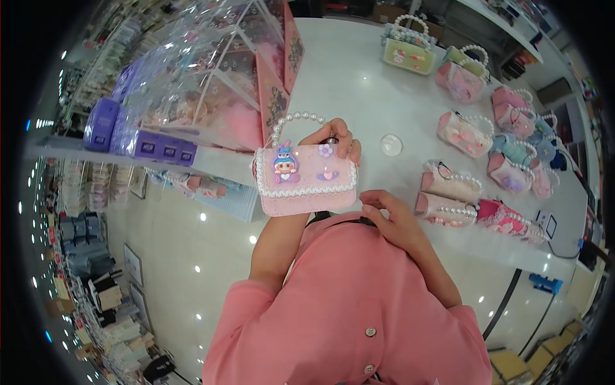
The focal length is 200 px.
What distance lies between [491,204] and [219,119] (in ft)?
2.186

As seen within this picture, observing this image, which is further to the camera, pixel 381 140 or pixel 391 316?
pixel 381 140

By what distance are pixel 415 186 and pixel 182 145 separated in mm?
725

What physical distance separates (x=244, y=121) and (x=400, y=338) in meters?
0.457

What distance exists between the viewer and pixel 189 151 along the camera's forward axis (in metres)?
0.551

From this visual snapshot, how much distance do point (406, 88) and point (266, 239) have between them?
22.40 inches

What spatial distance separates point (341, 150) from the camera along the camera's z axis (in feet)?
0.903

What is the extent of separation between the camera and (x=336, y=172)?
0.919 ft

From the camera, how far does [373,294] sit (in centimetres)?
22.5

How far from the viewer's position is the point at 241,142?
39.2 centimetres

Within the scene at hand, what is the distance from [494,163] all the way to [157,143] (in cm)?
100.6

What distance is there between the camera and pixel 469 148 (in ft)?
1.328

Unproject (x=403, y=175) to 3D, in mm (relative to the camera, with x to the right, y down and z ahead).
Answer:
(229, -83, 496)

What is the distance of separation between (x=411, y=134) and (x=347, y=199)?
0.345 metres

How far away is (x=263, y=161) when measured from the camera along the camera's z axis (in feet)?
0.866

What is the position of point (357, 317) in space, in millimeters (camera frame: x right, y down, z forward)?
(43, 127, 194)

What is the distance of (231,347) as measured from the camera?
0.576 feet

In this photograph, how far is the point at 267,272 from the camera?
1.135ft

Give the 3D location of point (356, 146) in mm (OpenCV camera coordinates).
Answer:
(56, -88, 283)
